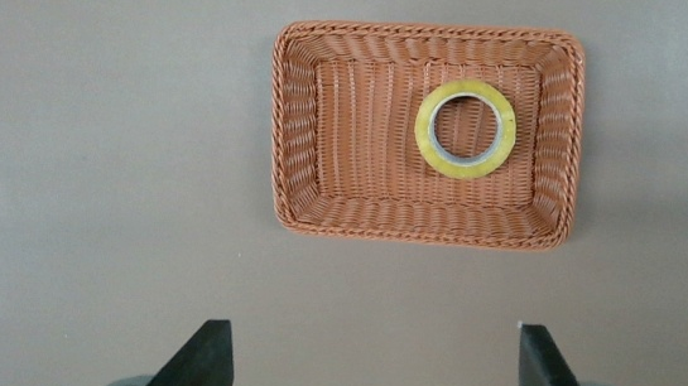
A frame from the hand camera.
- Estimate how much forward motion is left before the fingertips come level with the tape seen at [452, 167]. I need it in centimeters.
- The along-axis distance from the fingertips to the tape seen at [452, 167] works out to 40.1 centimeters.
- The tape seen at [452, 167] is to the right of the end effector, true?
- yes
